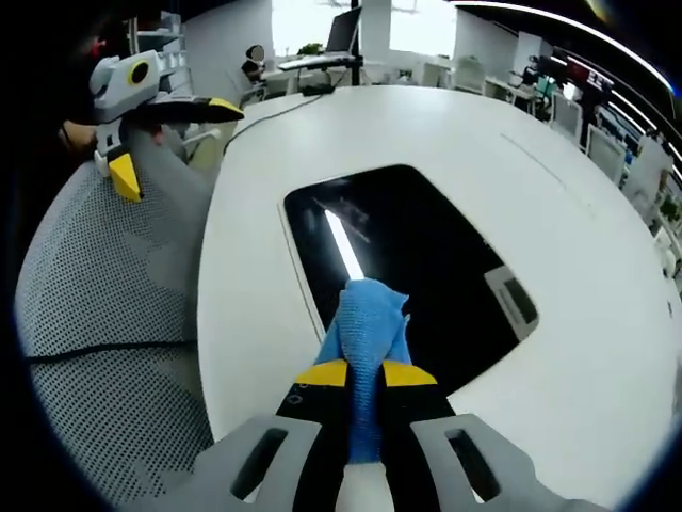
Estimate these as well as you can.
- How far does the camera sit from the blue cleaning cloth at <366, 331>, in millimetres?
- I'd estimate 106 millimetres.
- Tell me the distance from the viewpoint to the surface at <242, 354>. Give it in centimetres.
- I'd estimate 13.1 centimetres.
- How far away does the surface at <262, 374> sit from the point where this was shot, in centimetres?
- Looks like 12.4 centimetres.
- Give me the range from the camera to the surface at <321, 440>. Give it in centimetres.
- Roughly 5.1 centimetres.
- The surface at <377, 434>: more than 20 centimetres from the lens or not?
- no
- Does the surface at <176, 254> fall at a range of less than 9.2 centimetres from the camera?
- no
